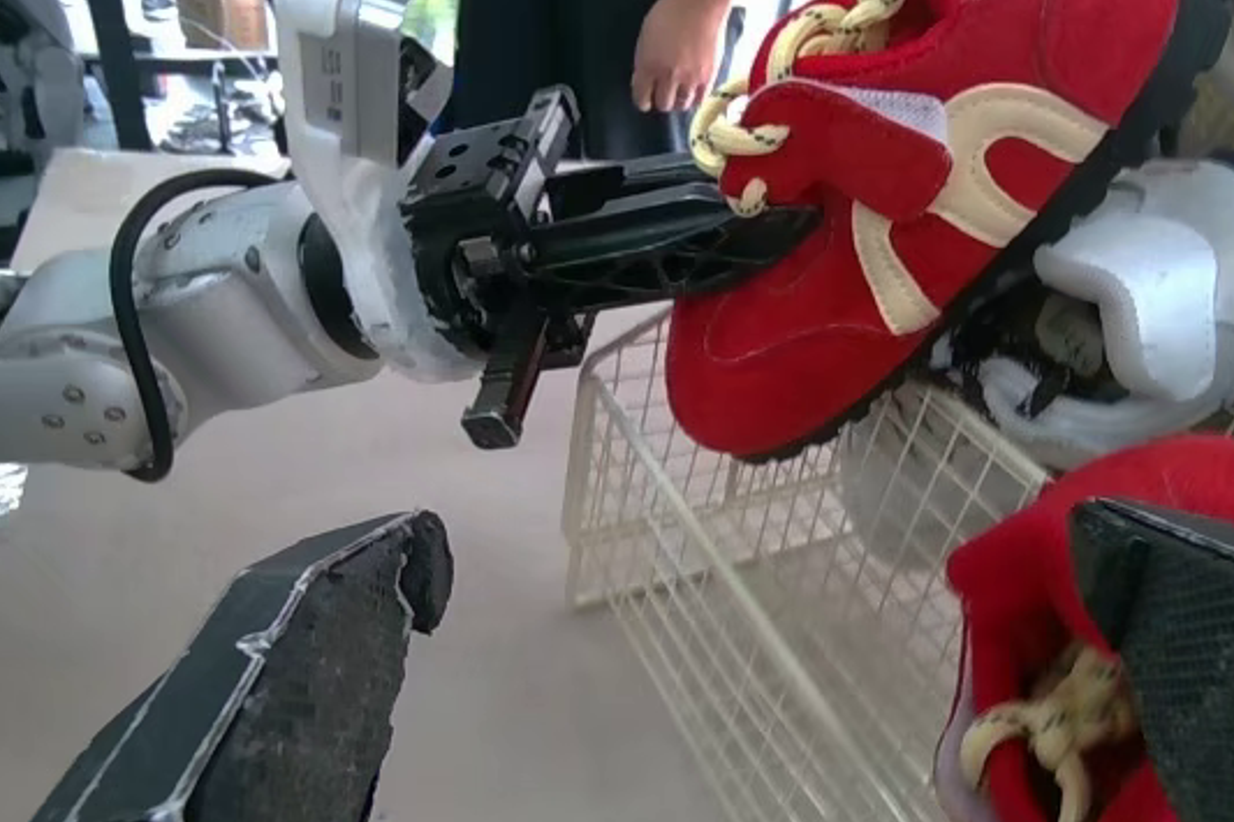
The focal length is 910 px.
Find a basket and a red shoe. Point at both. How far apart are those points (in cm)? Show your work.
Basket: at (797, 586), depth ≈ 37.4 cm
Red shoe: at (961, 98), depth ≈ 17.7 cm
Offset in the image plane ≈ 12.8 cm
Depth offset = 37.4 - 17.7 = 19.7 cm
Straight-line distance = √(offset in the image plane² + depth offset²) = √(12.8² + 19.7²) = 23.5 cm
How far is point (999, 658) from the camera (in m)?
0.16
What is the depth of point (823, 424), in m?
0.24
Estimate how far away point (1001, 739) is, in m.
0.15
